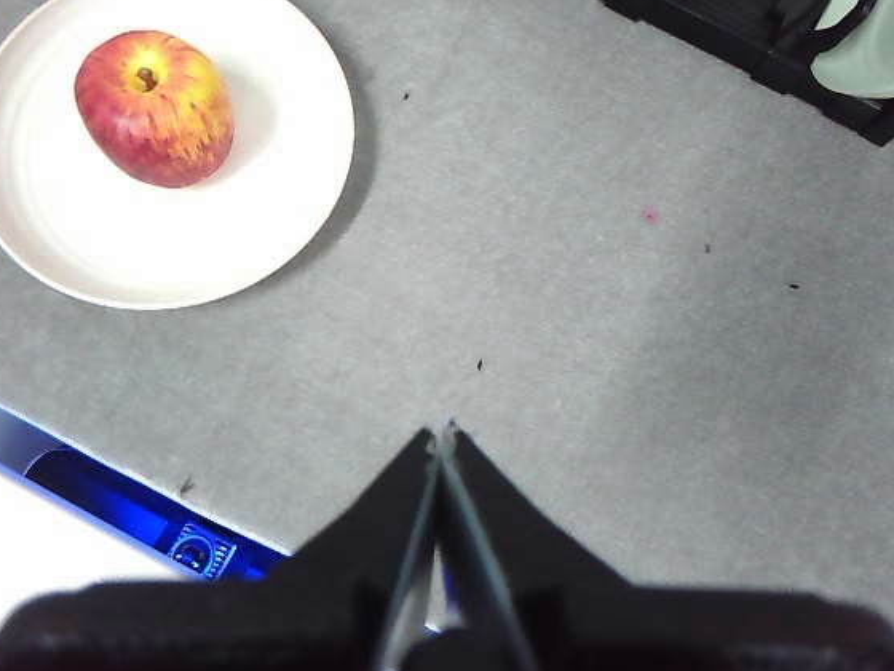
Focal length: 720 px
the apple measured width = 6.8 centimetres
